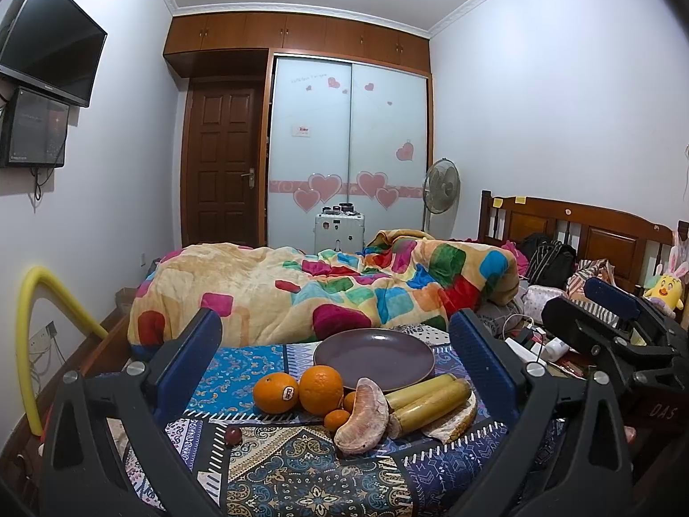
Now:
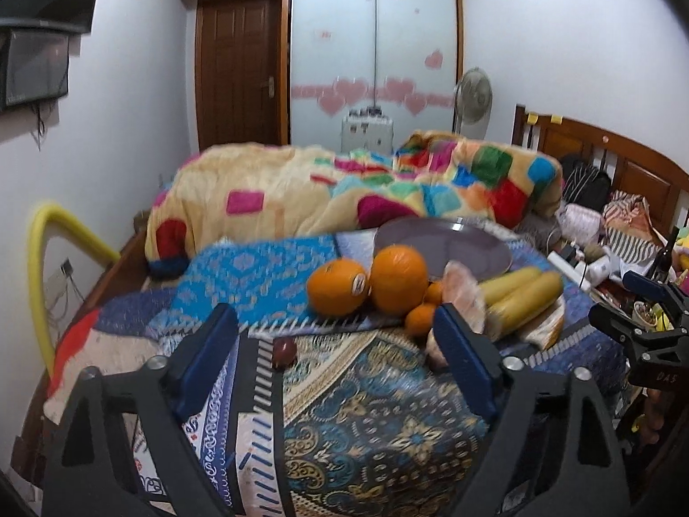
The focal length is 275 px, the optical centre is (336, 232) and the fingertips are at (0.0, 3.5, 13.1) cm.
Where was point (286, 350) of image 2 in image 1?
[234, 434]
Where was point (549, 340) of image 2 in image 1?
[451, 436]
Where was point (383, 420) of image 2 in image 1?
[296, 486]
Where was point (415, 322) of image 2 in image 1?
[329, 422]
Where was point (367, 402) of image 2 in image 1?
[287, 473]
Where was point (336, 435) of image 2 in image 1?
[262, 491]
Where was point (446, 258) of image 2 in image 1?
[374, 366]
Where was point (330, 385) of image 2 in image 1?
[263, 460]
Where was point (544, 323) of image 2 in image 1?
[447, 422]
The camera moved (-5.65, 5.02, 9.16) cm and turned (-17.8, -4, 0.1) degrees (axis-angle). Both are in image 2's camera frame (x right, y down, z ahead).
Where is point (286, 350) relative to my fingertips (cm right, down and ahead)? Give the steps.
In image 1: (234, 434)
Lens distortion: too large to triangulate
Depth by eye ≈ 21.0 cm
Right of the camera ≈ -4.1 cm
Down from the camera ≈ 9.8 cm
Offset = (right, down, depth) - fingertips = (-4.1, 9.8, 21.0) - (0.0, 3.5, 13.1) = (-4.1, 6.3, 7.9) cm
Between the fingers? no
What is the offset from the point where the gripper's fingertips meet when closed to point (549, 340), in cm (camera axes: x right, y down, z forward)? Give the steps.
In image 1: (451, 436)
Lens distortion: too large to triangulate
Depth by eye ≈ 19.1 cm
Right of the camera ≈ 20.7 cm
Down from the camera ≈ 10.6 cm
Offset = (right, down, depth) - fingertips = (20.7, 10.6, 19.1) - (0.0, 3.5, 13.1) = (20.7, 7.1, 6.0) cm
Between the fingers? no
